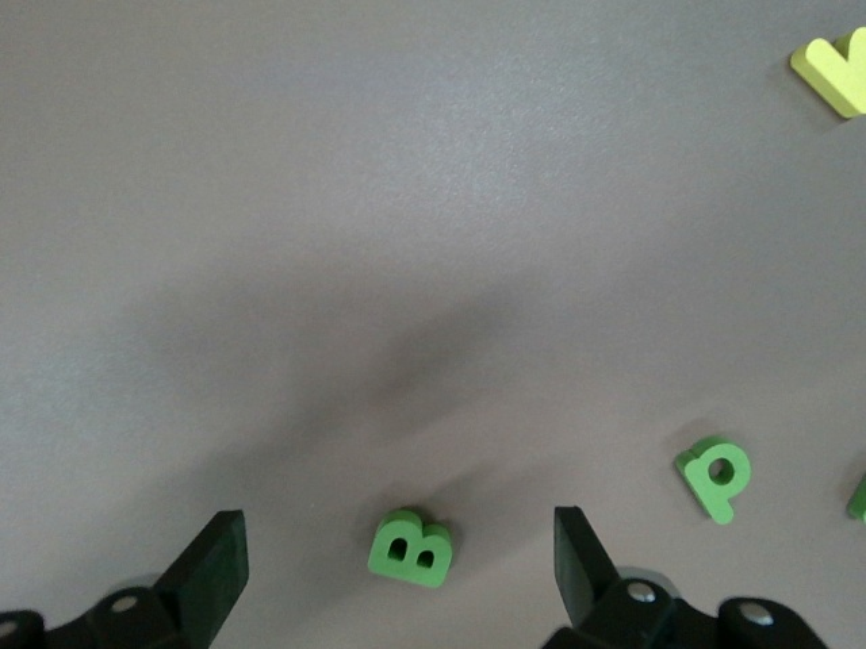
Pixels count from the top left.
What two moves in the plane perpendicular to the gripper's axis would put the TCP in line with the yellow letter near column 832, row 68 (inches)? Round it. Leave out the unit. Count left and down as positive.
[-6, -6]

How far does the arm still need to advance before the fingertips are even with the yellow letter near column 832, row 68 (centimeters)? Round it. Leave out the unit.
3

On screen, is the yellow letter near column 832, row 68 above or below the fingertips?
above

